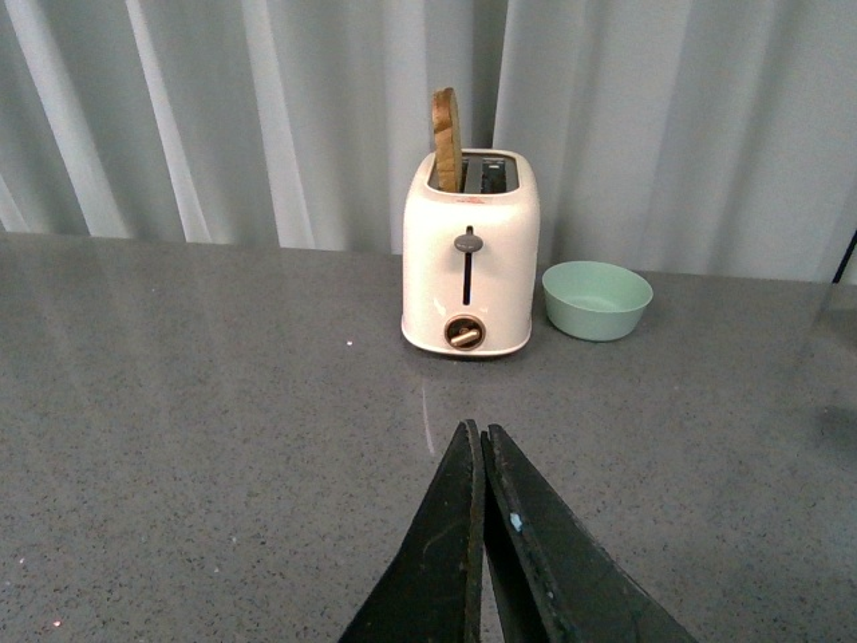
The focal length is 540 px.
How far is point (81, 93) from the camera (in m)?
0.699
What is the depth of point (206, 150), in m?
0.726
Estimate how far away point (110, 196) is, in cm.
77.9
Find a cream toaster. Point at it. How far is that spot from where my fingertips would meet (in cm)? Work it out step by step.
Where the fingertips would meet: at (474, 441), depth ~ 10.2 cm
Cream toaster: at (472, 240), depth ~ 44.5 cm
Ahead = object depth - fingertip depth = 44.5 - 10.2 = 34.3 cm
Right of the fingertips ~ 2.8 cm
Down from the fingertips ~ -9.5 cm
Distance = sqrt(ahead**2 + right**2 + down**2) = sqrt(34.3**2 + 2.8**2 + (-9.5)**2) = 35.7 cm
